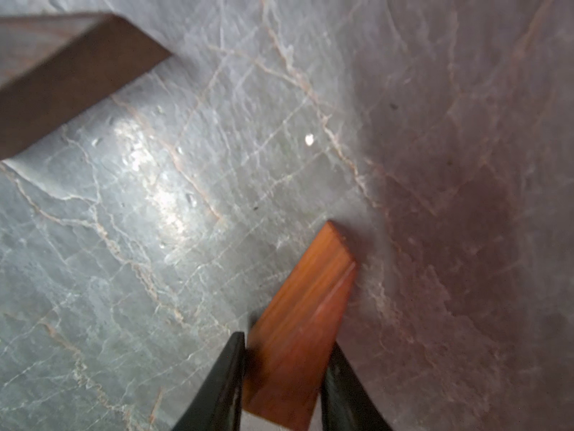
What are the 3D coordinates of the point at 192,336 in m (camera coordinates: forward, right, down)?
(0.103, -0.041, 0.048)

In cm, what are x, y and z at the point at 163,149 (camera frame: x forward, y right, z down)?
(7.8, -4.1, -2.1)

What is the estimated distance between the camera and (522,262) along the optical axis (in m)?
0.107

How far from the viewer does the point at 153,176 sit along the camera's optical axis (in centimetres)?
8.1

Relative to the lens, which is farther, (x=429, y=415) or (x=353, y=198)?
(x=429, y=415)

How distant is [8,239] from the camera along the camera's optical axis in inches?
3.27

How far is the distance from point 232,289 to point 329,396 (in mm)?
49

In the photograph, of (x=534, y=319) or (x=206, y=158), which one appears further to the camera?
(x=534, y=319)

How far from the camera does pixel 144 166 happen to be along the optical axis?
3.13 inches

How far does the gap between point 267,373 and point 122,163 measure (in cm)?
8.0

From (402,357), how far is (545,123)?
0.343 ft

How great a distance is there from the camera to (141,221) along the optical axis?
86mm

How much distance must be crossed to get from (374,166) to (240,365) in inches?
3.18

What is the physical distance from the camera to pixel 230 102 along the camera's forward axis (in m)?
0.076

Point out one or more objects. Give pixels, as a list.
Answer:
- gripped wedge (314, 283)

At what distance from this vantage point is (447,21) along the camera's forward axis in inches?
2.97

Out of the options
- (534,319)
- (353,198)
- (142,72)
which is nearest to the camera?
(142,72)

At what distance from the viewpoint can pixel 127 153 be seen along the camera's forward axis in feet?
0.254
